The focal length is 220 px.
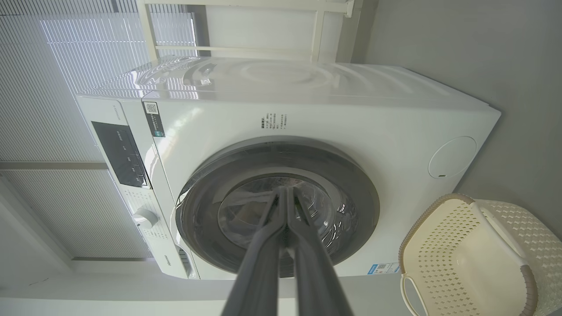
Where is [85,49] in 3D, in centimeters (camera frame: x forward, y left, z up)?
(98.6, 91.2, 51.0)

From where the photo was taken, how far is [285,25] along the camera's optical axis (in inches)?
40.26

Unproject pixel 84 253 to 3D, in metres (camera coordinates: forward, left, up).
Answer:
(1.679, 1.560, -0.782)

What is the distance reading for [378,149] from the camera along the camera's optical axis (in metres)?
0.42

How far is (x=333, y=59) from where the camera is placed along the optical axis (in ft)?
3.62

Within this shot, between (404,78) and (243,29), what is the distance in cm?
79.2

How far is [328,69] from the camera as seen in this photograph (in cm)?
60.1

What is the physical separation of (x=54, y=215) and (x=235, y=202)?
1.80 meters

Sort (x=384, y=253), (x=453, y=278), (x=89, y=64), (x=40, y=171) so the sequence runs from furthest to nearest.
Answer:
(x=40, y=171), (x=89, y=64), (x=384, y=253), (x=453, y=278)

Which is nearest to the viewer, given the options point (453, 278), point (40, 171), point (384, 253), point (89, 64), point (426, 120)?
point (426, 120)

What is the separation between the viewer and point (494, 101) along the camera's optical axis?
415mm

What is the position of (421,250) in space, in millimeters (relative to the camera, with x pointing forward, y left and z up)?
(504, -343, -226)

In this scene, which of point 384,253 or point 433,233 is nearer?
point 433,233

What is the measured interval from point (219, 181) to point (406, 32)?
0.78 meters

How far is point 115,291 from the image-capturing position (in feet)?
4.84

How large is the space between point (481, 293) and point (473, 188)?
223 millimetres

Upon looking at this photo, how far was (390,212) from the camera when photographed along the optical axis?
0.53 meters

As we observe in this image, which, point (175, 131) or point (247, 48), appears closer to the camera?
point (175, 131)

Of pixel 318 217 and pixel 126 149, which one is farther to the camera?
pixel 318 217

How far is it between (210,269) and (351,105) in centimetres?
58.4

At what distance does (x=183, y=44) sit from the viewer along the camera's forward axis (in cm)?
103.7

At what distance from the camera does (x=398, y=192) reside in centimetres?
48.6

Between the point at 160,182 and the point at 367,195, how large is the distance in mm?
437
